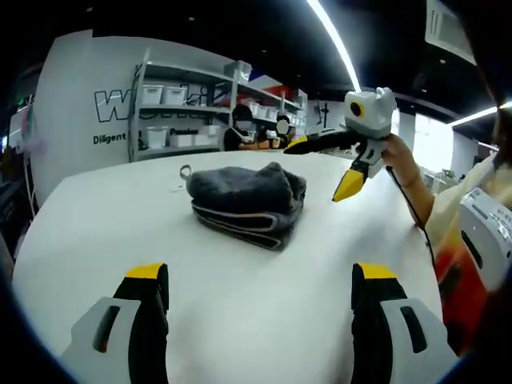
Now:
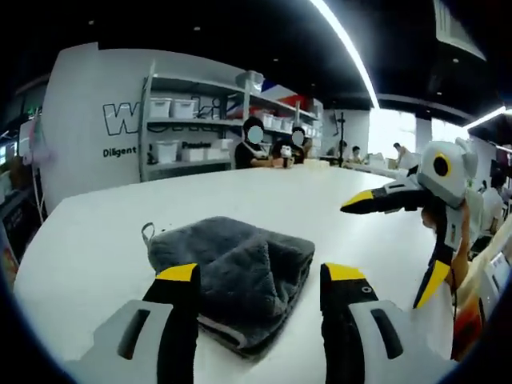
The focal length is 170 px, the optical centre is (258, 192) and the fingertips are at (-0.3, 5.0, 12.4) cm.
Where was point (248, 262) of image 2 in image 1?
[269, 173]
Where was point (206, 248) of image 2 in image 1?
[232, 180]
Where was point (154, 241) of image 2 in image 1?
[193, 174]
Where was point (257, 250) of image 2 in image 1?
[274, 166]
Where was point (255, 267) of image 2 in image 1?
[275, 174]
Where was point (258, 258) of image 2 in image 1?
[276, 169]
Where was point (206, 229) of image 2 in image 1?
[228, 171]
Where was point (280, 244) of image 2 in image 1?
[286, 171]
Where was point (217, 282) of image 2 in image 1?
[252, 186]
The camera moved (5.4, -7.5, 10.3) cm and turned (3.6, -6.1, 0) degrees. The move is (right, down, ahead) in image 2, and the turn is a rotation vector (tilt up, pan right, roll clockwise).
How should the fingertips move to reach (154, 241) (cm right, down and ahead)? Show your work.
Same point in image 1: (193, 174)
Lens distortion: too large to triangulate
Depth: about 17.7 cm
Right of the camera: about -13.1 cm
Down from the camera: about 6.1 cm
Offset = (right, down, depth) - fingertips = (-13.1, 6.1, 17.7) - (-0.3, 5.0, 12.4) = (-12.8, 1.1, 5.3) cm
If I closed now, would that point be between the fingertips? no
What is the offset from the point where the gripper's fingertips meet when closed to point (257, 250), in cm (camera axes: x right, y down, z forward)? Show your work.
Same point in image 1: (274, 166)
Lens distortion: small
Without the rotation = (274, 166) rotated by (-3.6, 6.1, 0) degrees = (292, 177)
Disparity in y = 177 - 250 = -73 px
Pixels from centre = 177 - 192 = -15 px
Depth = (focal length * move down - pixels from centre * move ahead) / disparity = (170 * (-7.5) - (-15) * 10.3) / (-73) = (-1275 - (-154.5)) / (-73) = -1120.5 / (-73) = 15.3 cm
Right of the camera: about -0.2 cm
Down from the camera: about 5.5 cm
Offset = (right, down, depth) - fingertips = (-0.2, 5.5, 15.3) - (-0.3, 5.0, 12.4) = (0.1, 0.5, 2.9) cm
If I closed now, would that point be between the fingertips? no
